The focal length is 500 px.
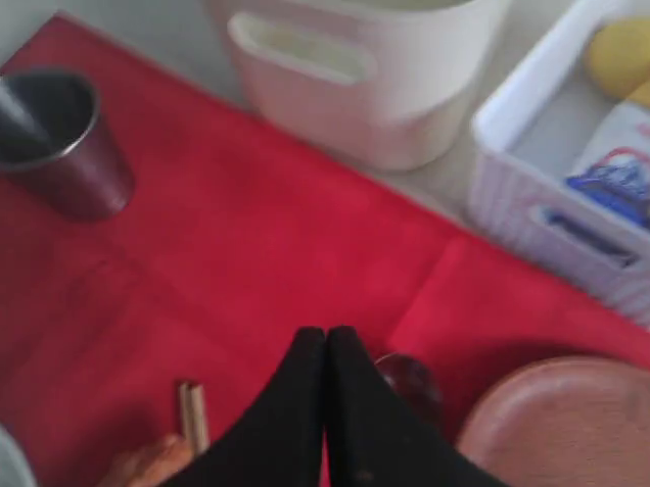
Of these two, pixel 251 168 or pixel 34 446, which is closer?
pixel 34 446

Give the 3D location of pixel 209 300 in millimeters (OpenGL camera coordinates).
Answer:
(-69, -34, -301)

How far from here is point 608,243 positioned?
0.805ft

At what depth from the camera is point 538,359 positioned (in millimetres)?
273

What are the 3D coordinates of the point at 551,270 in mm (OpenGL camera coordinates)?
(133, -15, -299)

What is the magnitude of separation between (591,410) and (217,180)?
0.833ft

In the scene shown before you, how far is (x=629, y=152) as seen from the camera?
0.282 metres

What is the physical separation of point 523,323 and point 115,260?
0.245 meters

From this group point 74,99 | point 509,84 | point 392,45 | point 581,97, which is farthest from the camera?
point 581,97

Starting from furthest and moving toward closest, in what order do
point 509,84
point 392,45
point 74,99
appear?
point 74,99
point 509,84
point 392,45

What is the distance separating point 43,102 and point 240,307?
17.5 cm

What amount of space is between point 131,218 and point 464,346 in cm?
22.1

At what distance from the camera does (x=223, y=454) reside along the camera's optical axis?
6.9 cm

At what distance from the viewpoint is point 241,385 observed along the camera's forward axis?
27.9 centimetres

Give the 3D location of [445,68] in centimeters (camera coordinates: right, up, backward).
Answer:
(6.0, 8.8, -25.1)

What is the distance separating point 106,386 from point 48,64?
0.843 ft

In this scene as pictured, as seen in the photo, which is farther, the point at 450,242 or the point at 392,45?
the point at 450,242

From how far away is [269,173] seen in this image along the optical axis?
0.337m

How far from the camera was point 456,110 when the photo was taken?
0.300 metres

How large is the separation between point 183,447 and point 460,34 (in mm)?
235

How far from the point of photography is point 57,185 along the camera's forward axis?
282 millimetres

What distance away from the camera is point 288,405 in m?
0.083

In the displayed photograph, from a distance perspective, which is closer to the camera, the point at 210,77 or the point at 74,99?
the point at 74,99
